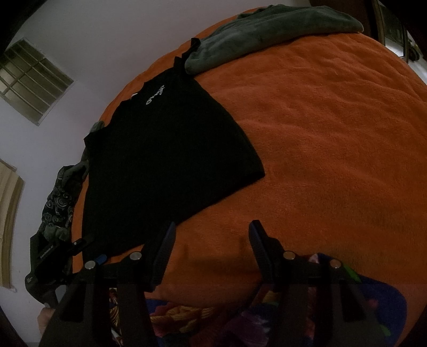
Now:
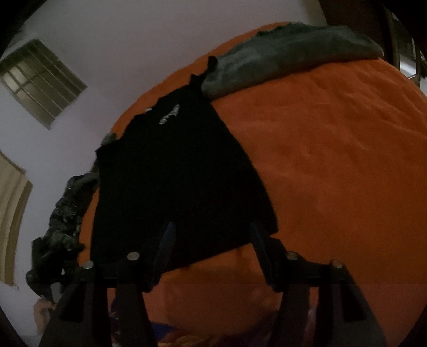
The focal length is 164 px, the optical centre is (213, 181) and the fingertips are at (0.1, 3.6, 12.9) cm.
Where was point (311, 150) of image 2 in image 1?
[291, 105]
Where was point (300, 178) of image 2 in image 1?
[282, 128]
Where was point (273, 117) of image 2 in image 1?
[254, 82]
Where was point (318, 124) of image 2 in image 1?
[297, 84]
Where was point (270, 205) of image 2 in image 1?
[255, 153]
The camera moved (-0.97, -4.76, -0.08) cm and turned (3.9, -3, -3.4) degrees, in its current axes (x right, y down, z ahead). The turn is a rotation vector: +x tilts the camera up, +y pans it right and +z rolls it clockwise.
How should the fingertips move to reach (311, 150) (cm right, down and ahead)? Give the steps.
Same point in image 1: (291, 105)
Lens distortion: too large to triangulate
Depth by eye ≈ 20.9 cm
Right of the camera ≈ 14.5 cm
Down from the camera ≈ -4.6 cm
From the fingertips = (right, down, depth) - fingertips = (14.5, -4.6, 20.9) - (0.1, 3.6, 12.9) = (14.4, -8.2, 8.0) cm
Between the fingers? no
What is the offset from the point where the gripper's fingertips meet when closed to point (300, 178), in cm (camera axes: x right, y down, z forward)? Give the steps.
Same point in image 1: (282, 128)
Lens distortion: too large to triangulate
Depth by eye ≈ 19.7 cm
Right of the camera ≈ 11.7 cm
Down from the camera ≈ -0.3 cm
From the fingertips = (right, down, depth) - fingertips = (11.7, -0.3, 19.7) - (0.1, 3.6, 12.9) = (11.6, -3.9, 6.8) cm
Between the fingers? no
